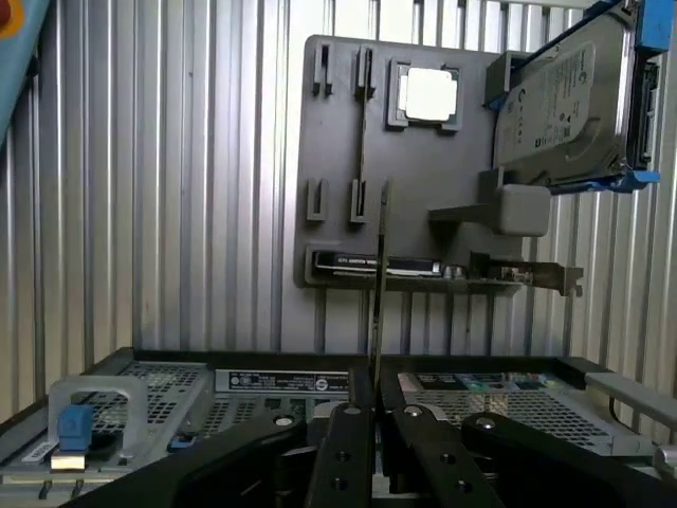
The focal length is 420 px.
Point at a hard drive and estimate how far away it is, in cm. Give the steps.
Position in the image: (567, 129)
Endpoints: (568, 182), (583, 21)
Apparent span = sqrt((583 - 568)**2 + (182 - 21)**2) = 162 px
Physical span ~ 10.3 cm
Distance from the camera = focal length * physical span / apparent span = 420 * 10.3 / 162 = 26.7 cm
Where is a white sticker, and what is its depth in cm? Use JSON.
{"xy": [544, 113], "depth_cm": 29.5}
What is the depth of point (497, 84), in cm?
34.3
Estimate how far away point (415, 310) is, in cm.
38.4
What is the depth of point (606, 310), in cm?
40.1
